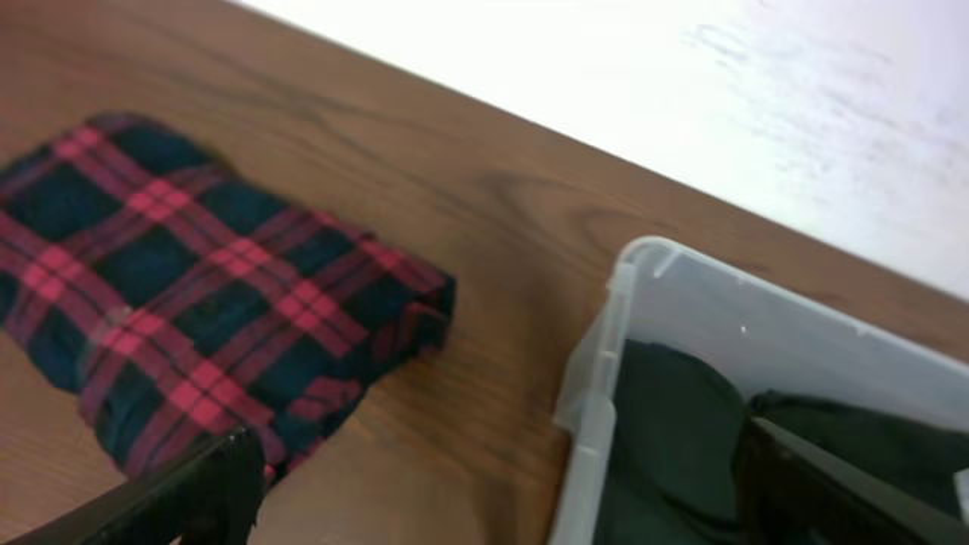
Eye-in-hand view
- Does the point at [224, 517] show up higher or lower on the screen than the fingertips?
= lower
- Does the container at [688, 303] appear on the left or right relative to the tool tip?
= right
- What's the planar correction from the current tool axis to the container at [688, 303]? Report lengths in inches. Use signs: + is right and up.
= (5.1, -3.3)
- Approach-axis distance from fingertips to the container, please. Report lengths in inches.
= 8.1
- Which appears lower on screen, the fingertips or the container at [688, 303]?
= the fingertips
